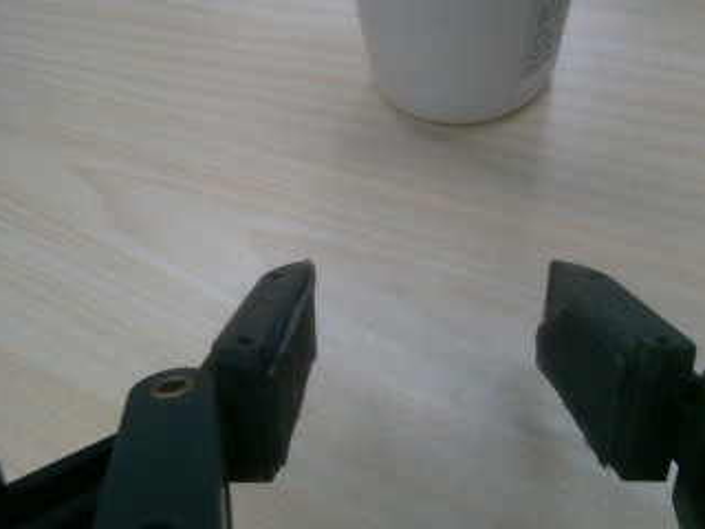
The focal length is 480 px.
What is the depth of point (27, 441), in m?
0.14
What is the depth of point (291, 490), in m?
0.13
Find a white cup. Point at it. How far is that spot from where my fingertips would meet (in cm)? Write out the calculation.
Where the fingertips would meet: at (425, 293), depth ≈ 11.2 cm
White cup: at (461, 51), depth ≈ 14.7 cm
Forward = object depth − fingertip depth = 14.7 − 11.2 = 3.5 cm
Right of the fingertips ≈ 1.4 cm
Down from the fingertips ≈ -7.2 cm
Total distance = √(forward² + right² + down²) = √(3.5² + 1.4² + (-7.2)²) = 8.1 cm
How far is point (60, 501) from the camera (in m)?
0.06
